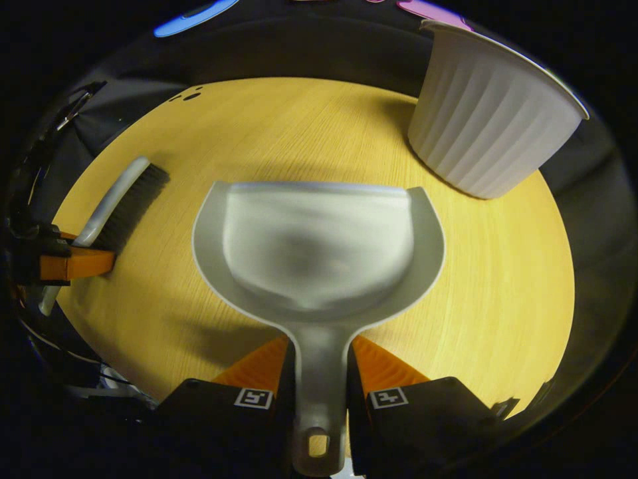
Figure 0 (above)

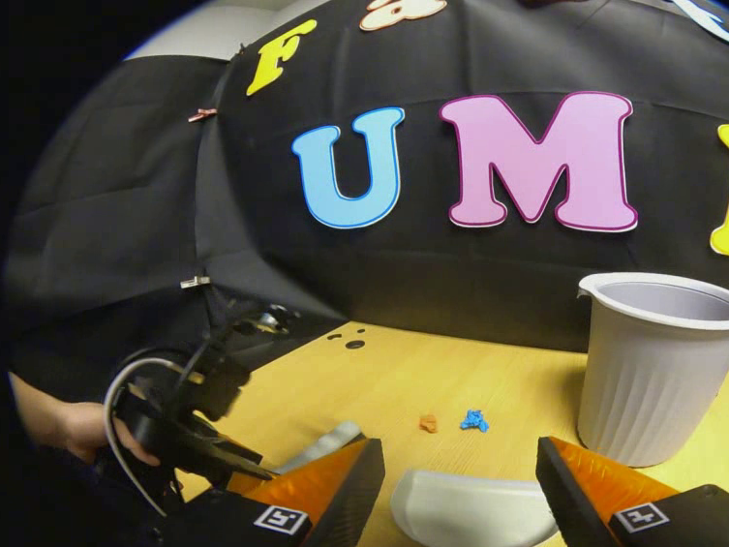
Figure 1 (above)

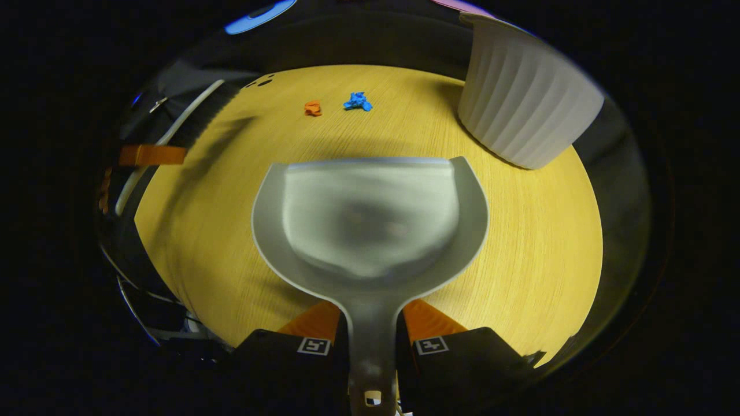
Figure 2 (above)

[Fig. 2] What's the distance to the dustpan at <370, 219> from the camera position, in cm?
16.0
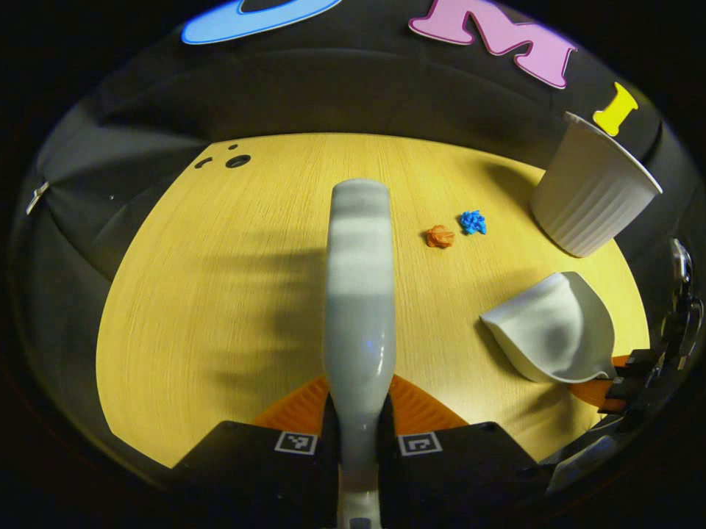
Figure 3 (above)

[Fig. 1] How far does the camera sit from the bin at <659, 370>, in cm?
17.1
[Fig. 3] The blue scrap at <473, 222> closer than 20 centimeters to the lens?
No.
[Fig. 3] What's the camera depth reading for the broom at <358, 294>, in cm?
10.5
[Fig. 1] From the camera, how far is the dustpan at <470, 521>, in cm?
21.4
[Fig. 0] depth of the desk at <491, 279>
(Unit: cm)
17.6
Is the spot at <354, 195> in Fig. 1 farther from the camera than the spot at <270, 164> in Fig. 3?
Yes.
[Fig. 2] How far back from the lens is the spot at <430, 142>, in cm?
21.4
